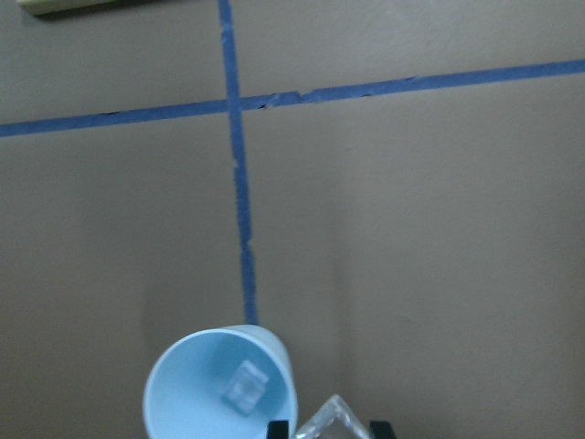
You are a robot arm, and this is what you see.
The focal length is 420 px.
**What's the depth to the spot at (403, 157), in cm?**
29.2 centimetres

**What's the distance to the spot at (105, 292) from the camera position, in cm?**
30.2 centimetres

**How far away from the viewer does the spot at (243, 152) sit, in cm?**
30.2 centimetres

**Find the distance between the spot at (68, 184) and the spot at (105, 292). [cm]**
8.4 centimetres

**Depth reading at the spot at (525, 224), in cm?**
28.9 centimetres

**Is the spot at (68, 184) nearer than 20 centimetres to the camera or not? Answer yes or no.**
no

